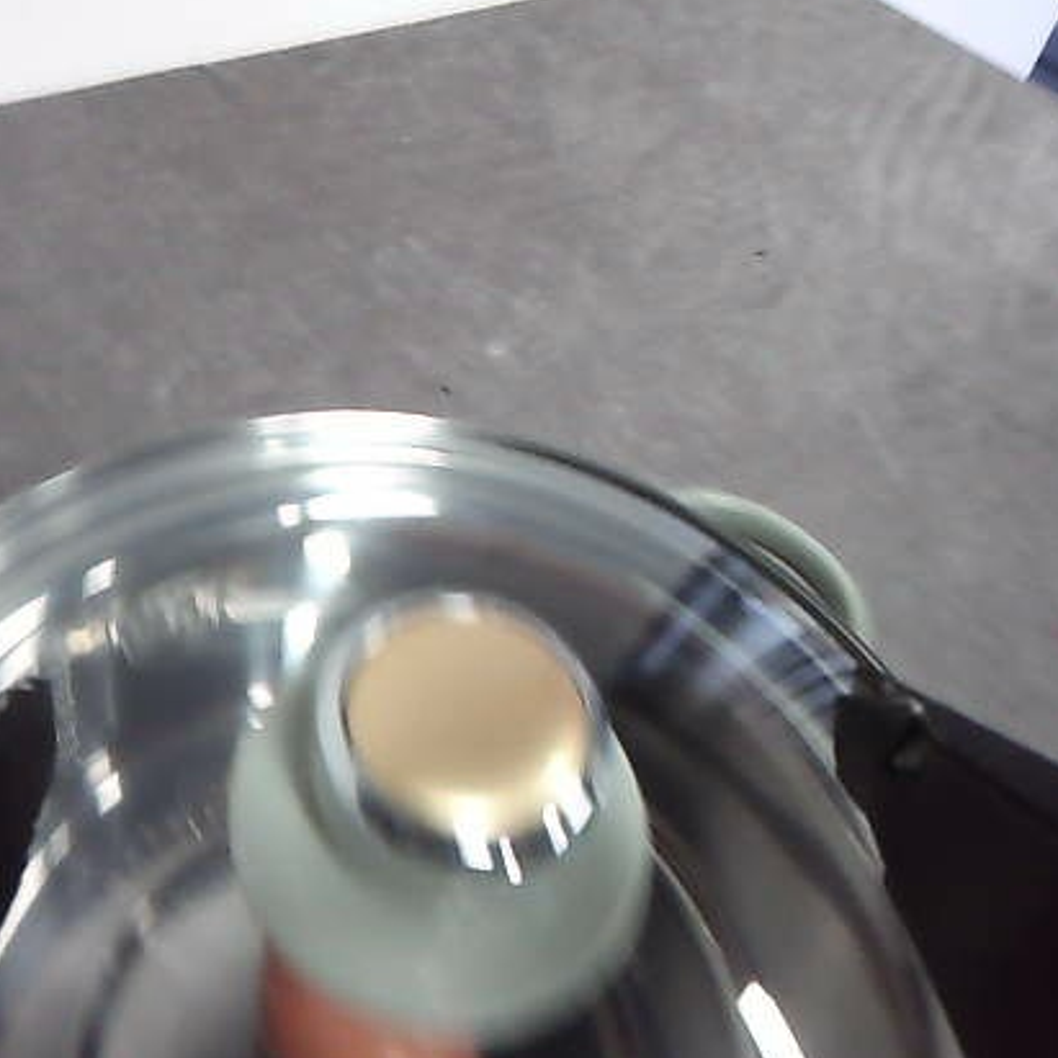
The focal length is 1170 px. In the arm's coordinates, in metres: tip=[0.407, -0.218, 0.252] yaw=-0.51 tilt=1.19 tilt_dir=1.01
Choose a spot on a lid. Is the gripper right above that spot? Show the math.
Lid: at (194, 583)
Spot straight below the gripper: (392, 989)
Gap right in the image ≈ -0.047 m
Gap up in the image ≈ 0.102 m
Image right, in the arm's axes = (cos(yaw), sin(yaw)) = (cos(-0.51), sin(-0.51)) = (0.873, -0.488)
Image up, in the arm's axes = (-sin(yaw), cos(yaw)) = (0.488, 0.873)
Move = gap right * image right + gap up * image up = -0.047 * (0.873, -0.488) + 0.102 * (0.488, 0.873) = (0.009, 0.112) m
Goal = tip + move = (0.407, -0.218) + (0.009, 0.112) = (0.416, -0.106) m
Length of the move = sqrt(0.009^2 + 0.112^2) = 0.112 m
Lined up (within 0.02 m)? 0.112 >= 0.02, so no
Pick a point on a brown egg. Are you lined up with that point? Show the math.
Brown egg: at (325, 1046)
Spot straight below the gripper: (392, 989)
Gap right in the image ≈ -0.007 m
Gap up in the image ≈ 0.023 m (measured in the arm's xy plane; from this camera angle, the point appears below the landing spot)
Image right, in the arm's axes = (cos(yaw), sin(yaw)) = (cos(-0.51), sin(-0.51)) = (0.873, -0.488)
Image up, in the arm's axes = (-sin(yaw), cos(yaw)) = (0.488, 0.873)
Move = gap right * image right + gap up * image up = -0.007 * (0.873, -0.488) + 0.023 * (0.488, 0.873) = (0.005, 0.023) m
Goal = tip + move = (0.407, -0.218) + (0.005, 0.023) = (0.412, -0.195) m
Length of the move = sqrt(0.005^2 + 0.023^2) = 0.024 m
Lined up (within 0.02 m)? 0.024 >= 0.02, so no
